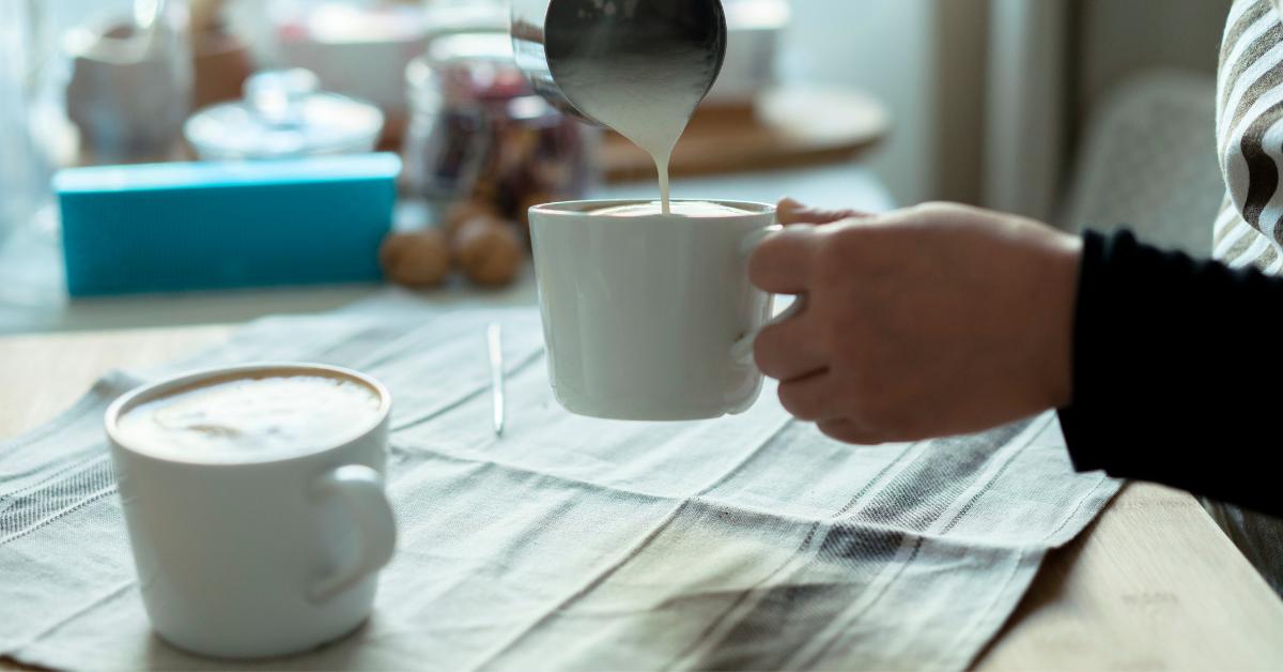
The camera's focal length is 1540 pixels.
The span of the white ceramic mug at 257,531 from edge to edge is 3.6 inches.
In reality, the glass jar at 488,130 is 3.9 inches wide.
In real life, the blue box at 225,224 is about 7.4 inches long.
